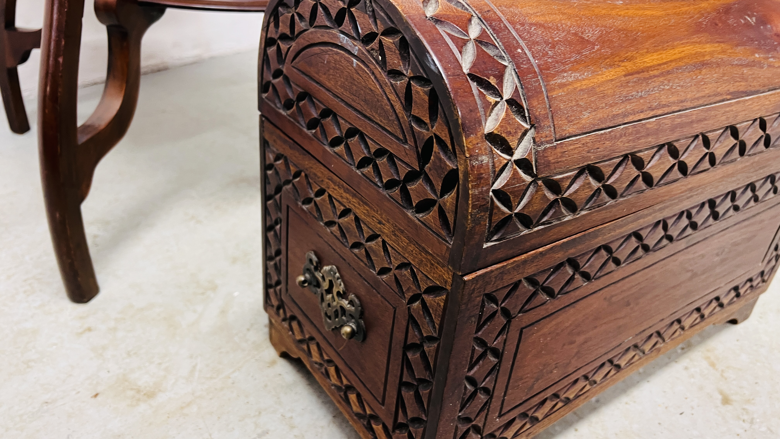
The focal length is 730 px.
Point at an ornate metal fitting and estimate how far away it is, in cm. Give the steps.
Location: (333, 298)
Opposite edges: (306, 253), (362, 340)
Size in pixels = sqrt((362 - 306)^2 + (340 - 253)^2) = 103 px
Real size ≈ 8.5 cm
Distance = focal length * real size / size in pixels = 730 * 8.5 / 103 = 60.2 cm
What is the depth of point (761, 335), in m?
0.821
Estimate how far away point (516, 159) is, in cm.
44.4
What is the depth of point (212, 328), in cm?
76.4
